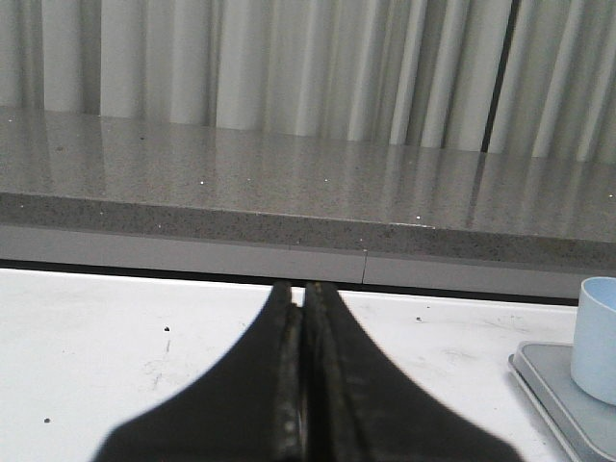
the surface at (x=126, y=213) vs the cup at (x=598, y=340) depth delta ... 194 millimetres
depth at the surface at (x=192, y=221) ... 567 millimetres
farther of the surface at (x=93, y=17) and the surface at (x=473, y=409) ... the surface at (x=93, y=17)
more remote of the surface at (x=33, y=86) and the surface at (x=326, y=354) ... the surface at (x=33, y=86)
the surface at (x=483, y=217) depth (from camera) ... 642 millimetres
